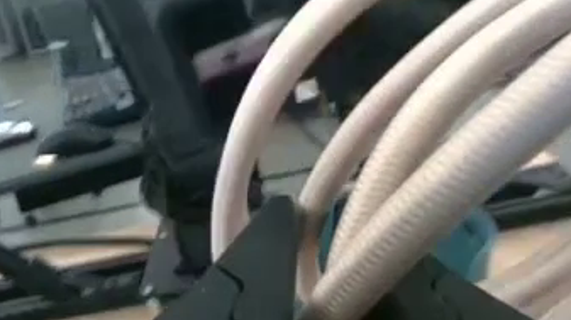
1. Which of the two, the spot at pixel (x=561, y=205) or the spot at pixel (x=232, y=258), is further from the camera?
the spot at pixel (x=561, y=205)
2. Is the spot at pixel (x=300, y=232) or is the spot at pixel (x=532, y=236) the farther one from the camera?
the spot at pixel (x=532, y=236)
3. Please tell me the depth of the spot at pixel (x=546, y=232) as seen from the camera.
53 centimetres
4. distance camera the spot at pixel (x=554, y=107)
6 centimetres
